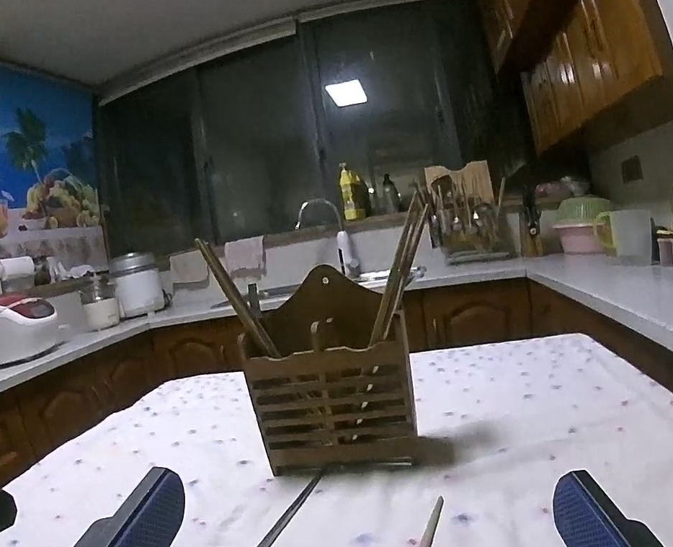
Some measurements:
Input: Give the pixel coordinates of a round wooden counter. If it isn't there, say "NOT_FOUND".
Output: NOT_FOUND
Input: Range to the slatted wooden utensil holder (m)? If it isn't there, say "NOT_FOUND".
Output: Approximately 0.37 m
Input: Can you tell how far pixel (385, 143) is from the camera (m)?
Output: Approximately 2.12 m
